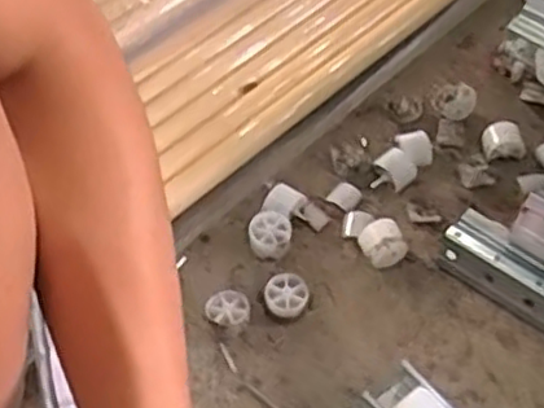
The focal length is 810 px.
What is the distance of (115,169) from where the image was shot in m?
0.35

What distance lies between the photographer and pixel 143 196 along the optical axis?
0.36m

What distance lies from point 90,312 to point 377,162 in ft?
1.44

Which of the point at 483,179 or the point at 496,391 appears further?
the point at 483,179

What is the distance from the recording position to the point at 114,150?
35.5 centimetres

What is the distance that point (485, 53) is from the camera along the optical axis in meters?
0.84

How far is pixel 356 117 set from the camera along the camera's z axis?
31.69 inches

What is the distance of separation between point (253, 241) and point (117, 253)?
34.0 centimetres

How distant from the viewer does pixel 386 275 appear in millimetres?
674

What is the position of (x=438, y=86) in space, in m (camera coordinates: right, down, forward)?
(0.160, -0.112, 0.790)

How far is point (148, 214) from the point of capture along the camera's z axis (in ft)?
1.19

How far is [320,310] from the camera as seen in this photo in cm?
65.5

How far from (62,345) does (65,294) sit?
0.092 ft

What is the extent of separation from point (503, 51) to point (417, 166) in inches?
6.59

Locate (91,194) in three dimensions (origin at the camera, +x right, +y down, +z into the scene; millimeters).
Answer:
(-77, -3, 346)

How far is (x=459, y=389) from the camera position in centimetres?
60.7

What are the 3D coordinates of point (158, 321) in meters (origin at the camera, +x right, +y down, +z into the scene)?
(-0.049, 0.052, 0.351)

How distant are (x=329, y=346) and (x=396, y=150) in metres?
0.20

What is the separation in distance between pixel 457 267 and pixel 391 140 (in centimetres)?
16.7
